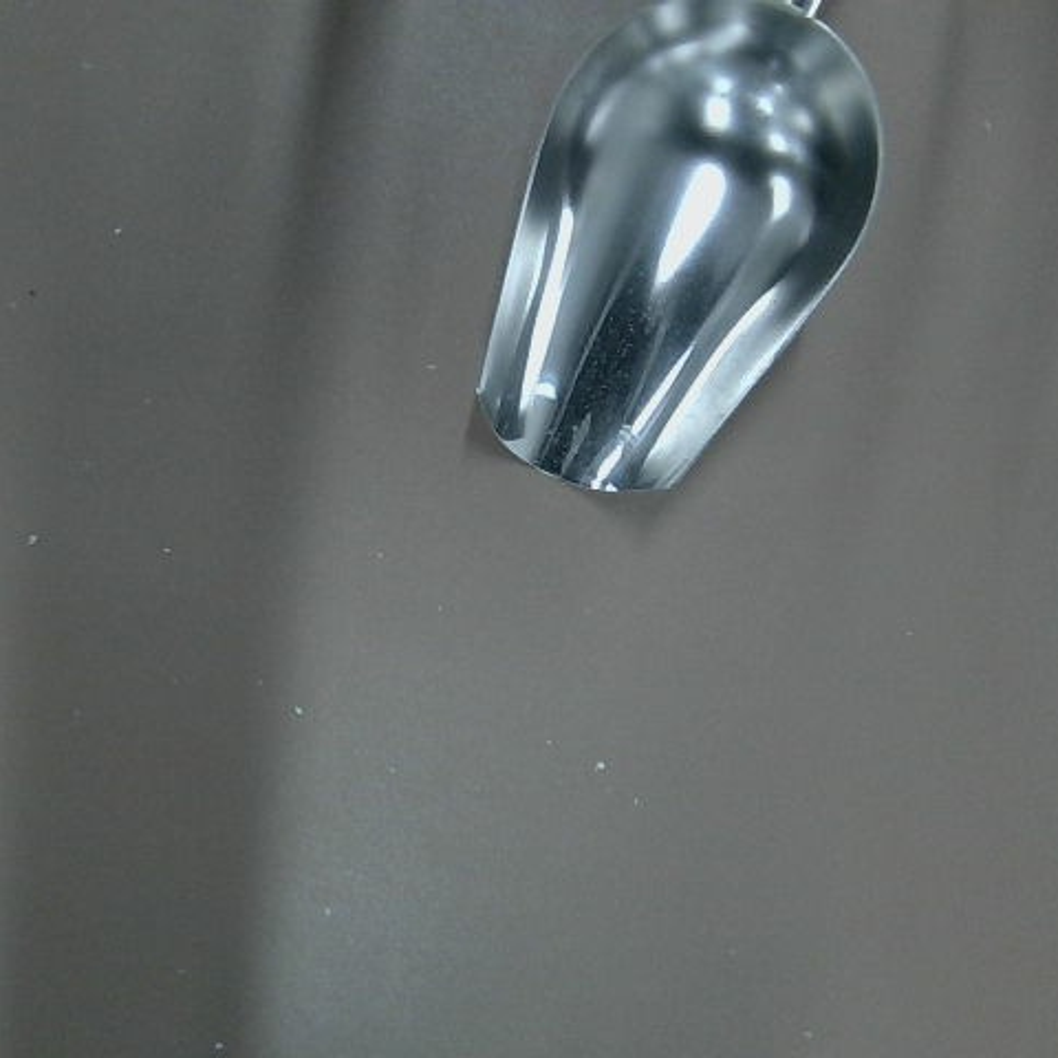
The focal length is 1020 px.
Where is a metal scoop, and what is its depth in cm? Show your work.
Location: (704, 186)
Endpoints: (529, 188), (828, 287)
Apparent size = sqrt((828 - 529)^2 + (287 - 188)^2) = 315 px
True size ≈ 9.4 cm
Depth = focal length * true size / apparent size = 1020 * 9.4 / 315 = 30.4 cm
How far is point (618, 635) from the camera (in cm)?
34.1
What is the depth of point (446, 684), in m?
0.34
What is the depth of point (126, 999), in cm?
34.4
